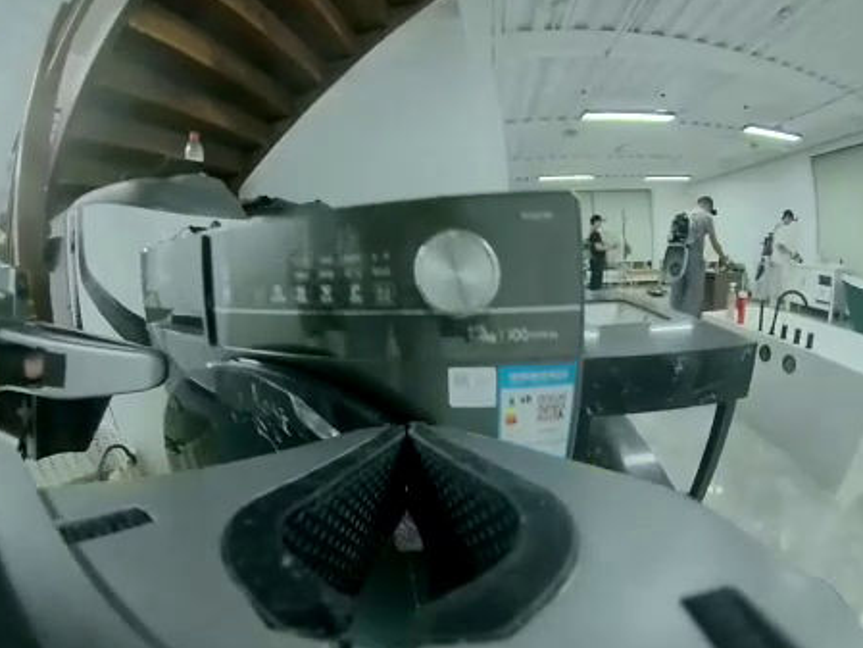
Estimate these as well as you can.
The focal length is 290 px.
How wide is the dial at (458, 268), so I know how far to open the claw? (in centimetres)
Roughly 6.6 centimetres.
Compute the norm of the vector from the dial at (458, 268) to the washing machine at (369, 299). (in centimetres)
They're about 8.2 centimetres apart.
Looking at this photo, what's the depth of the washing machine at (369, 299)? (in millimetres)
About 250 millimetres.
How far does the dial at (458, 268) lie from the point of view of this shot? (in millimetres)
The camera is 218 millimetres from the dial at (458, 268).
